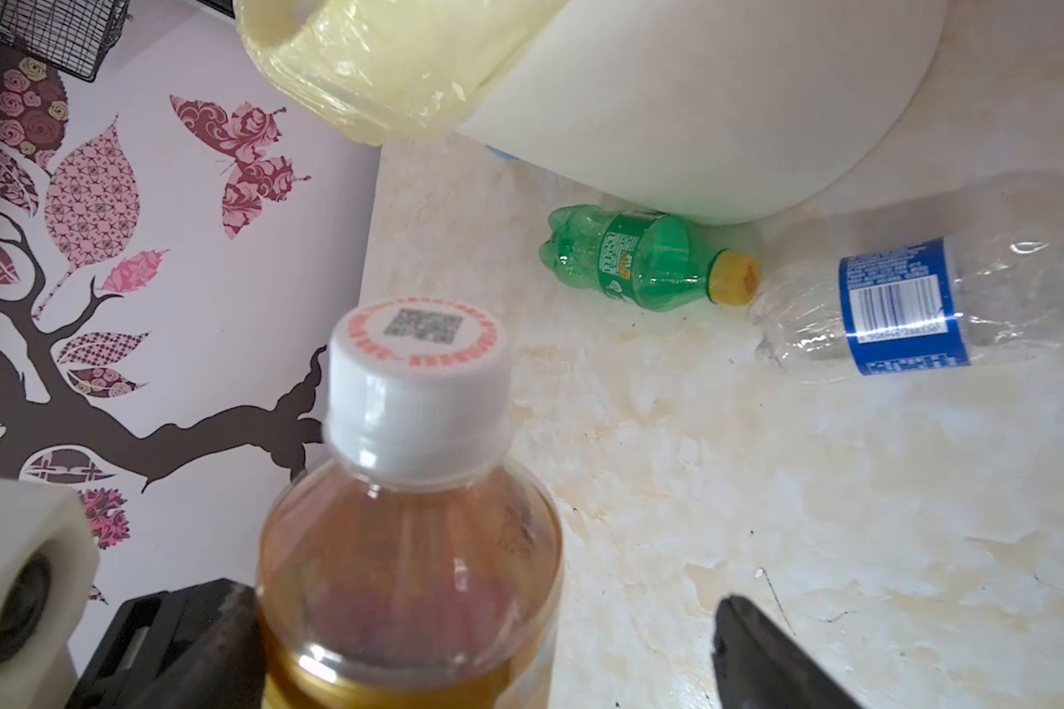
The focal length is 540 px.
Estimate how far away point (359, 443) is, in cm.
8.2
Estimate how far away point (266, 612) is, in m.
0.089
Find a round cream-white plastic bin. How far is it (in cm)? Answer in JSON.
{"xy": [727, 68], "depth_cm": 22.1}
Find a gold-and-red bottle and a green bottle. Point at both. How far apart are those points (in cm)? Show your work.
Gold-and-red bottle: pixel (409, 564), depth ≈ 8.5 cm
Green bottle: pixel (641, 255), depth ≈ 35.1 cm
Offset across the image ≈ 13.5 cm
Depth offset = 35.1 - 8.5 = 26.6 cm
Straight-line distance = √(offset across the image² + depth offset²) = √(13.5² + 26.6²) = 29.8 cm
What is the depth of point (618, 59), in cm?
20.0
